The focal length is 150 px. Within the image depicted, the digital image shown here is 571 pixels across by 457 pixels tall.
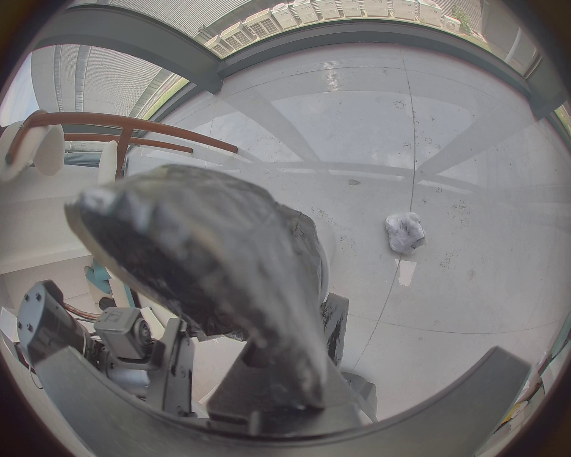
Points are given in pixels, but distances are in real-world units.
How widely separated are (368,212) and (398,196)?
9.1 centimetres

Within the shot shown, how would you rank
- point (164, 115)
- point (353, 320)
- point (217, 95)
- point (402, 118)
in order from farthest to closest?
1. point (164, 115)
2. point (217, 95)
3. point (353, 320)
4. point (402, 118)

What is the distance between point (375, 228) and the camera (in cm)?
37.7

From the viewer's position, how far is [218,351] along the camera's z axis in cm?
82.1

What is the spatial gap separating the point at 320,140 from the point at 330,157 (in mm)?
63

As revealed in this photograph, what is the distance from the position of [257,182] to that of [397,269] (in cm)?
52.1

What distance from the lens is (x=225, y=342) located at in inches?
29.99

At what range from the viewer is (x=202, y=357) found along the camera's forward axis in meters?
0.96

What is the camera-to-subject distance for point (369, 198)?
376 mm

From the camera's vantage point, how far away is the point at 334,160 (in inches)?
15.92

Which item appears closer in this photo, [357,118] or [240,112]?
[357,118]

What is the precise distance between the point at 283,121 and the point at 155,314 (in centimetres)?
226.9

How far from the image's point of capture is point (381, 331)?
38.5cm

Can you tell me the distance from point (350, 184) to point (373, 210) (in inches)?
3.76

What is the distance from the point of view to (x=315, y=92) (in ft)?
1.29

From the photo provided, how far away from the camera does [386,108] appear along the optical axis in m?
0.31

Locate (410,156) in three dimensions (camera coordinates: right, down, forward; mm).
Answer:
(329, -191, 310)

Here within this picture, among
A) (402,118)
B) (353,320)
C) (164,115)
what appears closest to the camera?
(402,118)

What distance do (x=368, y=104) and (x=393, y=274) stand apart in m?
0.49

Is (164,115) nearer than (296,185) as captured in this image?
No

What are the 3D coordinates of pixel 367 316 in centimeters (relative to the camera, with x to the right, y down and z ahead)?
(25.7, 26.9, 40.5)

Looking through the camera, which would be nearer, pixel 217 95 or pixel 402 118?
pixel 402 118

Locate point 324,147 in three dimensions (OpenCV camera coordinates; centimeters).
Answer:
(11.7, -24.0, 41.0)
